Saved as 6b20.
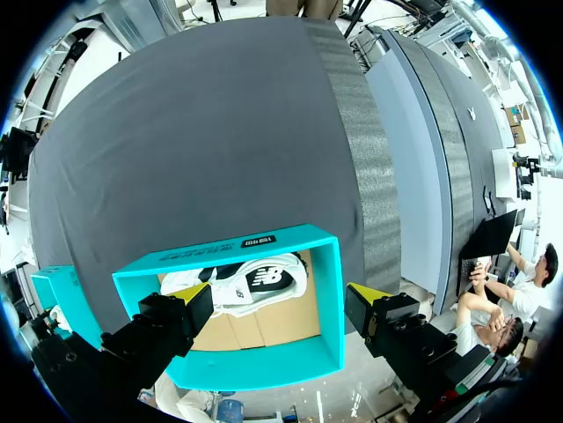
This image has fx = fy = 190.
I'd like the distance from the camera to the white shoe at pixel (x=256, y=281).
about 0.322 m
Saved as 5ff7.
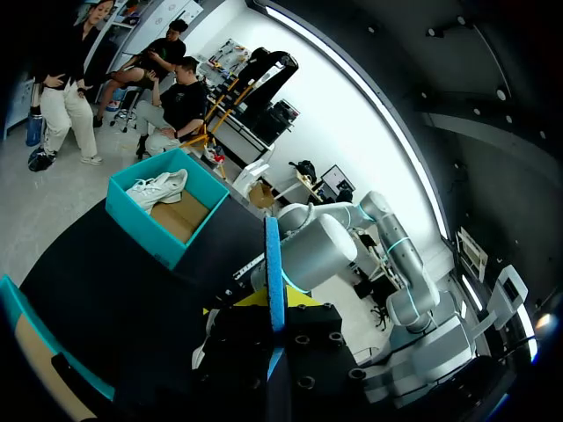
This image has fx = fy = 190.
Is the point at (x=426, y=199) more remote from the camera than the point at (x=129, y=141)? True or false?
true
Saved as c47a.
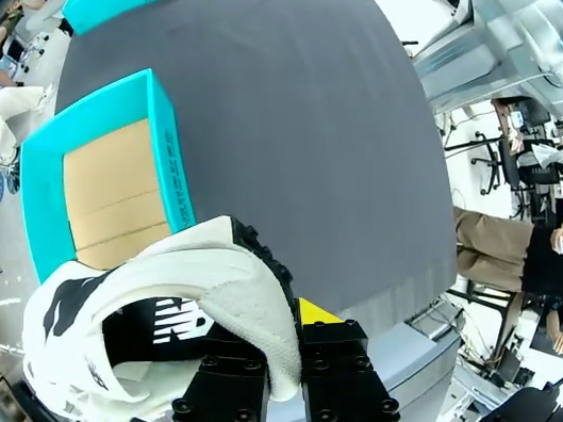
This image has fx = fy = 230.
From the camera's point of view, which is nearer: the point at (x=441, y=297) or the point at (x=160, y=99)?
the point at (x=160, y=99)
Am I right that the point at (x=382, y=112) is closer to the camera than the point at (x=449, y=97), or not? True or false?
true
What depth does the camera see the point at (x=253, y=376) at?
about 0.061 m
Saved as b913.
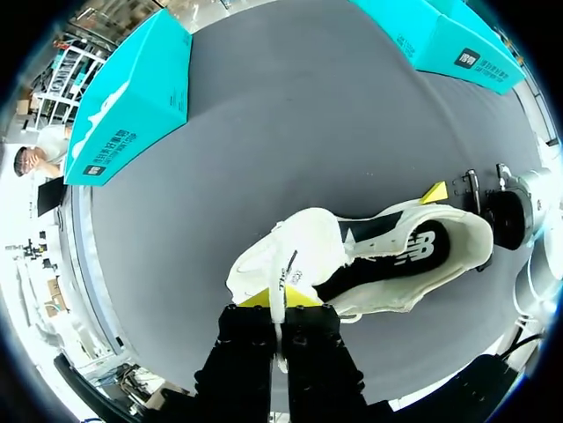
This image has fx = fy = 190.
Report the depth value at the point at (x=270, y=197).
about 0.234 m
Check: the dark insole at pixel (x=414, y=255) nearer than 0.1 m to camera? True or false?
false
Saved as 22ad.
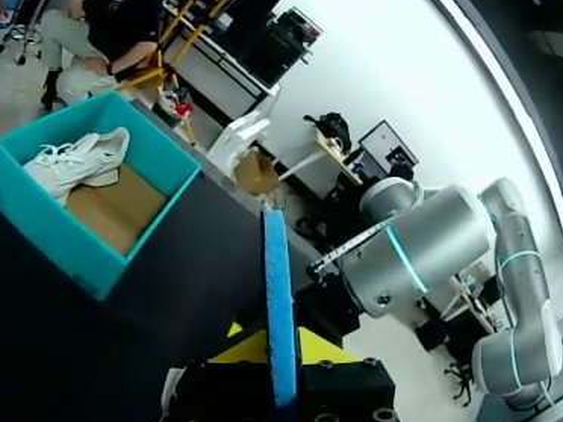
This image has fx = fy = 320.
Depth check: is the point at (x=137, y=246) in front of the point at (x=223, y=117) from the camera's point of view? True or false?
true
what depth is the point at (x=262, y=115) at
about 3.100 m
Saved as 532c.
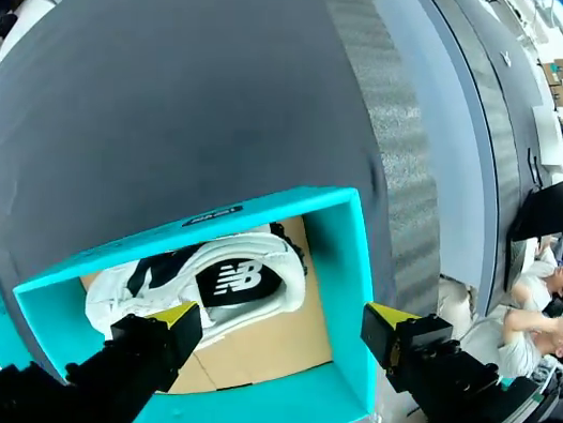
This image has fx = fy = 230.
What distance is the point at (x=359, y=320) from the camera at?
about 0.182 m
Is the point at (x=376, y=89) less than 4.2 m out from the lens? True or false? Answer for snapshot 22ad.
true
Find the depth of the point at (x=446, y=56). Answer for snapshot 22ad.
about 2.581 m
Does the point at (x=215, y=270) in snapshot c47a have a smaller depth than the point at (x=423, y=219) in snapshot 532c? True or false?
true
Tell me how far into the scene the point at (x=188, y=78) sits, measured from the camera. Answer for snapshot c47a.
about 0.365 m
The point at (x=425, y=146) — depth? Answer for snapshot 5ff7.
about 2.313 m
